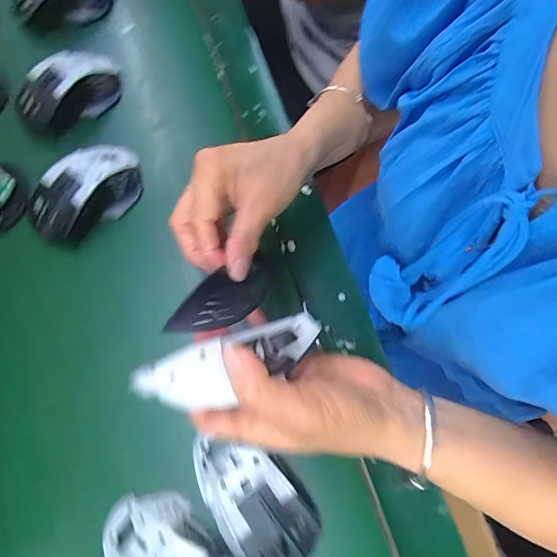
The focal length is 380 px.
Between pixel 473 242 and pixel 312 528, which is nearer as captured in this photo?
pixel 473 242

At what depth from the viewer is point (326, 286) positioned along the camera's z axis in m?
0.348

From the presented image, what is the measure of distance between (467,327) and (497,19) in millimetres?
167

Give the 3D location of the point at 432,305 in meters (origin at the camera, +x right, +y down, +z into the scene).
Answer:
(0.109, 0.020, 0.269)

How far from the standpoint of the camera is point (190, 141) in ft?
1.409

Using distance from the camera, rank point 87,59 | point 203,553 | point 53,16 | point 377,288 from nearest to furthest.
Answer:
point 203,553 < point 377,288 < point 87,59 < point 53,16

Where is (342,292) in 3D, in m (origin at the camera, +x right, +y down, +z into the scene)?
(0.058, 0.013, 0.344)

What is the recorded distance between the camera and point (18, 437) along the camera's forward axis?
15.38 inches

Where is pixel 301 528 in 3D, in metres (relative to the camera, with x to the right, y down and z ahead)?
(0.017, 0.181, 0.266)

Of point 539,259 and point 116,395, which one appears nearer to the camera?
point 539,259

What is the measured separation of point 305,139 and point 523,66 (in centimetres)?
13.7

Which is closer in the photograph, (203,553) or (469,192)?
(469,192)

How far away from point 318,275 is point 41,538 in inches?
15.67

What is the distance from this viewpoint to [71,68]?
0.401m

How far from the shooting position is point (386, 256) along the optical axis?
0.317 meters

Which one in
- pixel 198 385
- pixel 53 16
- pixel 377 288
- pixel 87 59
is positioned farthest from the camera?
pixel 53 16

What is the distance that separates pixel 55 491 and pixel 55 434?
61 millimetres

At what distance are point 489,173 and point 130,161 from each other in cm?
31.8

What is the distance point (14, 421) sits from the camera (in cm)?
38.9

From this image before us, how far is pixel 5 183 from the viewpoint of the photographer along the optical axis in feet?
1.233

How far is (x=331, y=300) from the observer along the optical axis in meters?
0.344

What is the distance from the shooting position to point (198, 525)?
0.277 meters

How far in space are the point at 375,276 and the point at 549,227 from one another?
0.449 feet
